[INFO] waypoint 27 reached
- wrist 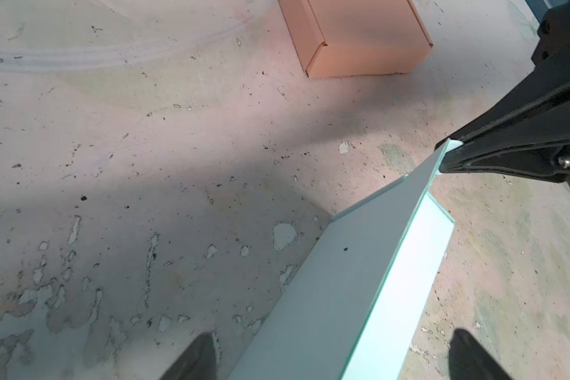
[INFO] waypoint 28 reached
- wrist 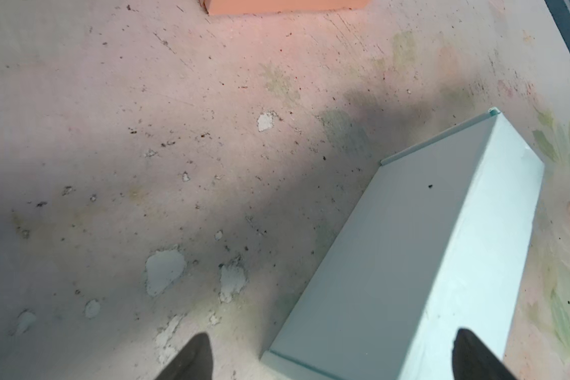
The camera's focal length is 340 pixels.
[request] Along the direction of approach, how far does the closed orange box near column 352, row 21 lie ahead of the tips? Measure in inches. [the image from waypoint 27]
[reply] 11.8
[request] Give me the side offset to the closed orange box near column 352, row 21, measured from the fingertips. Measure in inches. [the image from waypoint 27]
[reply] right 1.0
